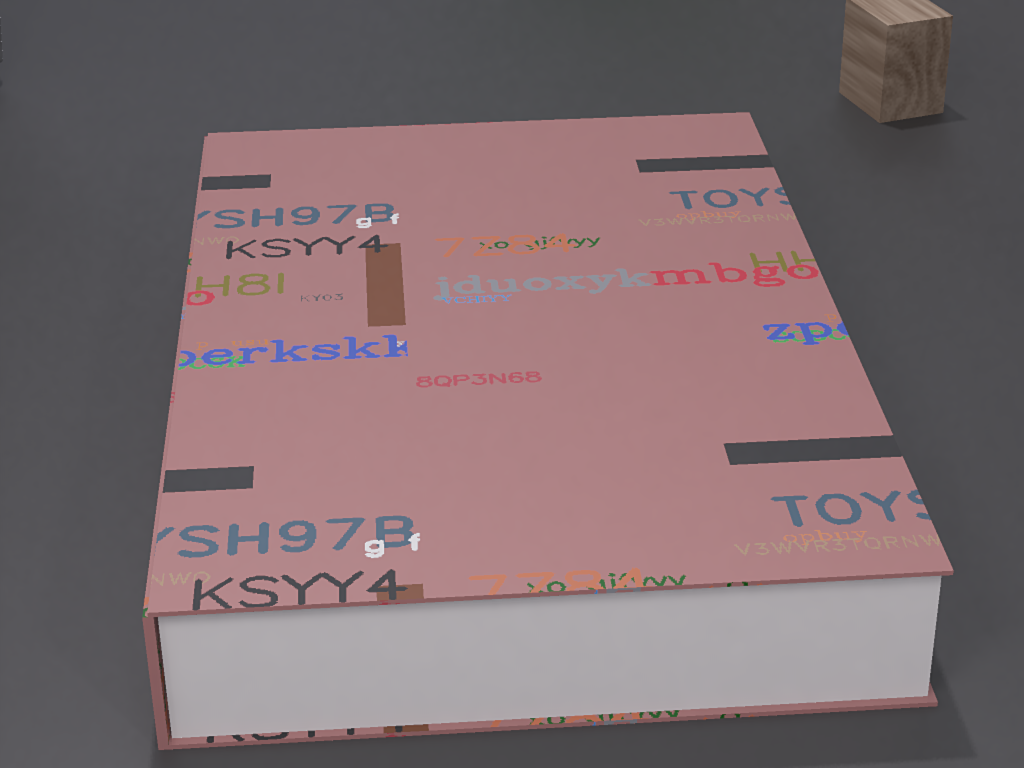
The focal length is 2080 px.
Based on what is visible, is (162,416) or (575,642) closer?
(575,642)

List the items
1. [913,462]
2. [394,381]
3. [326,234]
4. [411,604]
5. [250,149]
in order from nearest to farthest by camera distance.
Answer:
[411,604] → [394,381] → [913,462] → [326,234] → [250,149]

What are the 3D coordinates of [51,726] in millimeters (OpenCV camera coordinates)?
(-88, 66, 398)

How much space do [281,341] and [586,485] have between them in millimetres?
89

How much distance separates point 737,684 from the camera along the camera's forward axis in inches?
15.62

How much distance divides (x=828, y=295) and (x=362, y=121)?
0.714ft

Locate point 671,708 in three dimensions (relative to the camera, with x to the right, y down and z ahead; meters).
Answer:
(0.031, 0.062, 0.399)

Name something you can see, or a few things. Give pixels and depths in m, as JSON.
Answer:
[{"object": "block", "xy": [895, 57], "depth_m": 0.635}]

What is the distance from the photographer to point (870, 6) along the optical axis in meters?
0.643

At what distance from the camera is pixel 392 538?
395 millimetres

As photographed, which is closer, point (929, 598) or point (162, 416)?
point (929, 598)

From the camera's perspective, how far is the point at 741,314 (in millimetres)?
471

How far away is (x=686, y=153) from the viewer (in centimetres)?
54.8

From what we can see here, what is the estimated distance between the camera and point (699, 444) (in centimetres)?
42.3

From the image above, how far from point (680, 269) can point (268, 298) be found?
0.318 ft

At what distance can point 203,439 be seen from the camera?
16.80 inches

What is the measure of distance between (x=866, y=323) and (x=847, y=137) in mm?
119

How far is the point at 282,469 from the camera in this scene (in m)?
0.417
